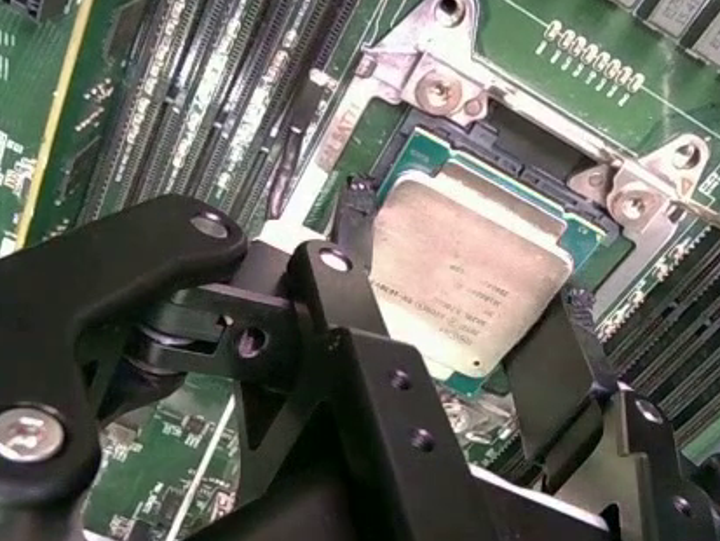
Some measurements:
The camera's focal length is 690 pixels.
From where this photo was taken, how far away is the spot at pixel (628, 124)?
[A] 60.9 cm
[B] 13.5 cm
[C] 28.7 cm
[B] 13.5 cm
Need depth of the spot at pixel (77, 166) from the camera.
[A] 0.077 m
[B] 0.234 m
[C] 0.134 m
[C] 0.134 m
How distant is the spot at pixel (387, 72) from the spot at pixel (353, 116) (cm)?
1.2 cm.
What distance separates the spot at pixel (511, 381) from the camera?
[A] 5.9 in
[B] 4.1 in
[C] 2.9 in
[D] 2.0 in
[A] 5.9 in
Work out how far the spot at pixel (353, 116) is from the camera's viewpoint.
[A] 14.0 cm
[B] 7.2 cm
[A] 14.0 cm
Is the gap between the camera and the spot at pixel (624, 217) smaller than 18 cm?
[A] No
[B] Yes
[B] Yes
